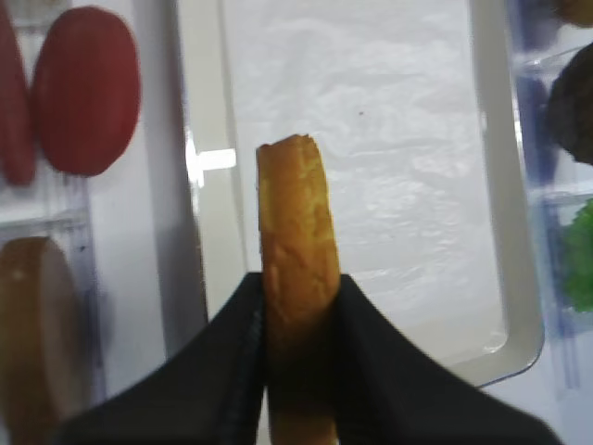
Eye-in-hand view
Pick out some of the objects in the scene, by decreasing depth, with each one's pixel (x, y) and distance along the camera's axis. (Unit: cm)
- clear plastic container: [558, 186], 39.7 cm
- dark brown patty: [569, 118], 36.8 cm
- white plastic tray: [408, 105], 34.1 cm
- clear plastic container: [56, 207], 25.6 cm
- red oval food: [86, 92], 21.0 cm
- red oval food: [18, 159], 20.0 cm

